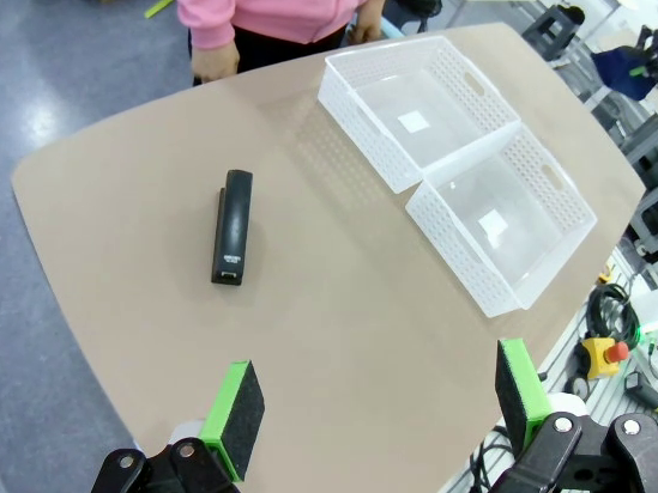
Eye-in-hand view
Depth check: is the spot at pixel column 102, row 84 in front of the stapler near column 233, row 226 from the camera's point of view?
No

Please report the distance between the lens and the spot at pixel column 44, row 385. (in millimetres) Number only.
1049

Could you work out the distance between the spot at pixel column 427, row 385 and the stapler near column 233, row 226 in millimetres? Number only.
286

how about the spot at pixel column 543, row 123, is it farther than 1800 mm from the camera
No

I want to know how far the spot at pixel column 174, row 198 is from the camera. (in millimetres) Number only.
480

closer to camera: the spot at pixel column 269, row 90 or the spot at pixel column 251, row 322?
spot at pixel column 251, row 322

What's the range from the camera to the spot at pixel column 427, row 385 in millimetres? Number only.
486

